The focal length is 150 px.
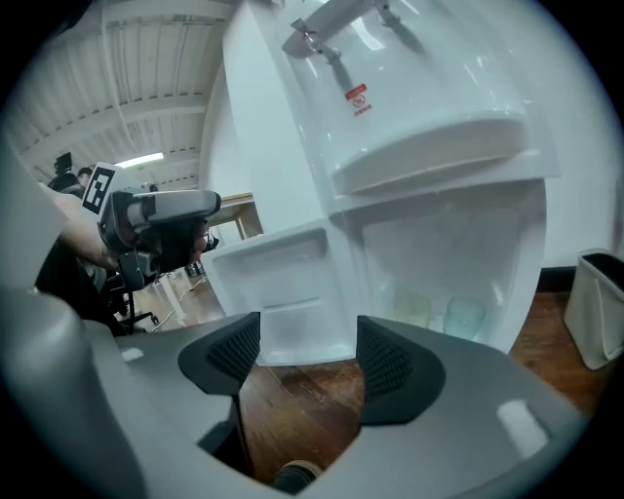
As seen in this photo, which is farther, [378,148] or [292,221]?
[292,221]

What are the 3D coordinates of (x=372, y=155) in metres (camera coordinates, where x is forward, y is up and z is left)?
(0.123, 0.089, -0.062)

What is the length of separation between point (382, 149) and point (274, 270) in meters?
0.282

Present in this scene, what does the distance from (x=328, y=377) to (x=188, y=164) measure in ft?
17.010

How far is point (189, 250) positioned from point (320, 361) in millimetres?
387

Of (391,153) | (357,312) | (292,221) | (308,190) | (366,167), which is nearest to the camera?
(391,153)

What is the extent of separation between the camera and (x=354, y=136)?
18.0 centimetres

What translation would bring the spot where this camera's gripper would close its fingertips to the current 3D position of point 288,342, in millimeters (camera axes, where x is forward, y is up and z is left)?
(239, -204, 49)

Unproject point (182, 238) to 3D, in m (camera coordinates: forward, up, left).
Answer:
(0.146, 0.010, 0.155)

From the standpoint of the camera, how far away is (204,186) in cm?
315.7

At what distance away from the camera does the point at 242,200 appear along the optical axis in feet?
3.751

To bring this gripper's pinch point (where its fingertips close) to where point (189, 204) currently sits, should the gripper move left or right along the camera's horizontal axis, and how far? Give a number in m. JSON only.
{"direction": "left", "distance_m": 0.117}

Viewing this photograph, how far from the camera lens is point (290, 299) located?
1.057ft

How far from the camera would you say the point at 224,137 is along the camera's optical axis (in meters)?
1.496

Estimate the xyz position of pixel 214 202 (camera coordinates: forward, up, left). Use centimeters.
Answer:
(13.9, 4.8, 10.4)

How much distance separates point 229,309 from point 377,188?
37.9cm

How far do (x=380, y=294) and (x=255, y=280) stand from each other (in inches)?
10.86

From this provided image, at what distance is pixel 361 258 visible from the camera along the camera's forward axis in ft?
0.844

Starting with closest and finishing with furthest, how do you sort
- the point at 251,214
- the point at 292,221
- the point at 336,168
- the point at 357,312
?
the point at 336,168
the point at 357,312
the point at 292,221
the point at 251,214

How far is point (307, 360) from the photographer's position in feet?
1.086

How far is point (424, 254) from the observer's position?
21.0 centimetres

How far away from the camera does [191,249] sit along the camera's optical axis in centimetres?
16.4

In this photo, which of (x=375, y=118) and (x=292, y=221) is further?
(x=292, y=221)

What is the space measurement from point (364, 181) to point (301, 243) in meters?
0.170

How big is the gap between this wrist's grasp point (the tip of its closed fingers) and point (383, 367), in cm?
6.8

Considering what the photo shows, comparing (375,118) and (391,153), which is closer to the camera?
(391,153)

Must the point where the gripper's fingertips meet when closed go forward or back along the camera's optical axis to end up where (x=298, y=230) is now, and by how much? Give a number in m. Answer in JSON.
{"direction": "forward", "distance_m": 0.145}
